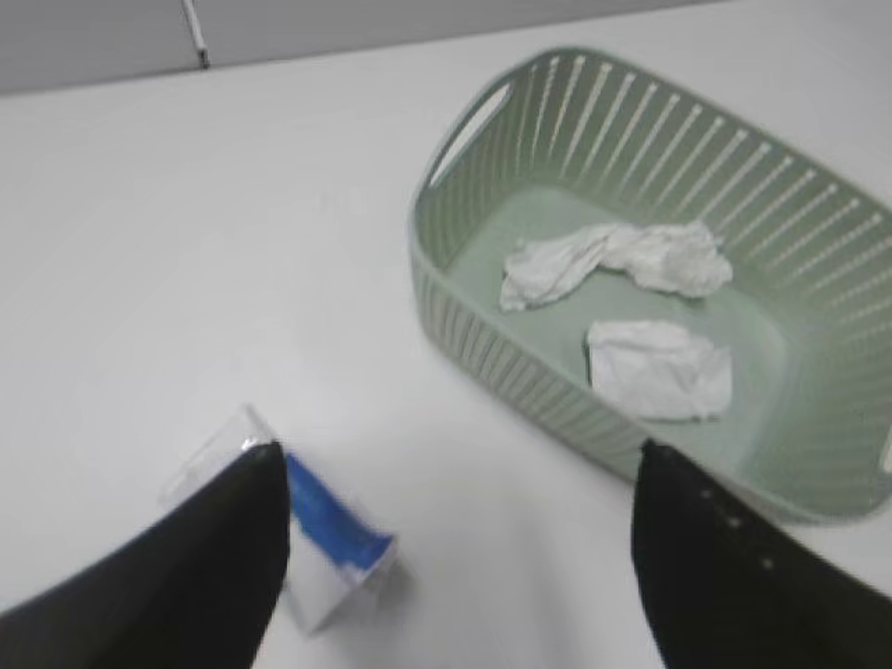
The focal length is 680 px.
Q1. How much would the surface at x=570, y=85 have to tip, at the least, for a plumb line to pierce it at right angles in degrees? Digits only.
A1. 86

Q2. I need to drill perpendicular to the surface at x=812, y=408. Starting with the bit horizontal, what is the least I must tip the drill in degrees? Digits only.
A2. 7

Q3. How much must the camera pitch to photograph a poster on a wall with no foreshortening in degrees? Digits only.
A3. 66

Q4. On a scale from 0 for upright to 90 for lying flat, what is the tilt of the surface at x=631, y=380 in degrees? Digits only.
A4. 77

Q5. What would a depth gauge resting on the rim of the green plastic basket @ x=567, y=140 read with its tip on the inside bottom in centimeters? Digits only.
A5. 10

